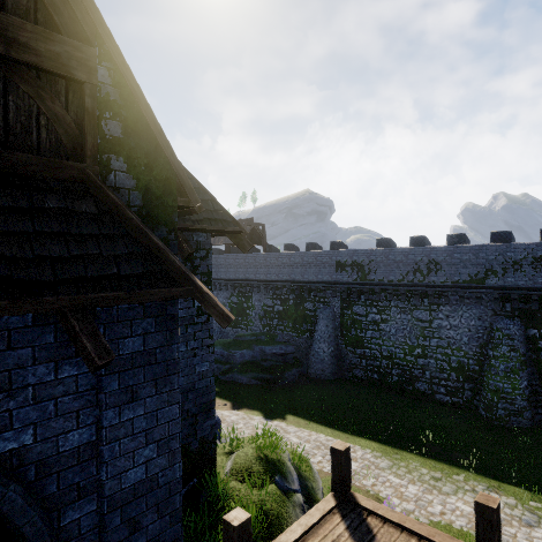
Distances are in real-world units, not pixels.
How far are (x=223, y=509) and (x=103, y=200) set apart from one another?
7067 mm

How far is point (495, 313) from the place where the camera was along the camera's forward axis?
71.5 feet

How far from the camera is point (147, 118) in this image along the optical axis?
4428 millimetres

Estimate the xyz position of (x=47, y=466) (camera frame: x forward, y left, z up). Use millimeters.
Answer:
(3828, 2161, -1903)

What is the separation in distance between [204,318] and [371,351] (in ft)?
71.9

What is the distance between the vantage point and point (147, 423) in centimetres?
449

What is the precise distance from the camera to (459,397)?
2350 centimetres

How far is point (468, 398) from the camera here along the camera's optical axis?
2309cm

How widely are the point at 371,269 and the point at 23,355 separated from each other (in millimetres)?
25484

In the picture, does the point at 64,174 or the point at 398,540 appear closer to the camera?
the point at 64,174

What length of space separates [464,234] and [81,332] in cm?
2829

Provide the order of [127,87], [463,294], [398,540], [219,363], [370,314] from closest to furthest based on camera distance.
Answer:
[127,87], [398,540], [463,294], [370,314], [219,363]

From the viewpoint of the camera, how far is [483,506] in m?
6.08

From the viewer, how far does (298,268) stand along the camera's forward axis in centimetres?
3222

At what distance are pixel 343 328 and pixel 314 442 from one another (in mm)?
12073

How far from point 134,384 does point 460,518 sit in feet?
46.0

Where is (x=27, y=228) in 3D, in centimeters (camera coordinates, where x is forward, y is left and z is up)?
(334, 209, 37)

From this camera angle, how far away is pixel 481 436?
18.7 meters

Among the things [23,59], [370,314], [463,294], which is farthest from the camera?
[370,314]

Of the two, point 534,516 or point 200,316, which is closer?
point 200,316

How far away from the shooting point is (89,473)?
4.10 m

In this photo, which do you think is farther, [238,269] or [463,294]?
[238,269]

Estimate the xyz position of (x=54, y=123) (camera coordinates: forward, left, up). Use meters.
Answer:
(3.85, 2.17, 1.49)
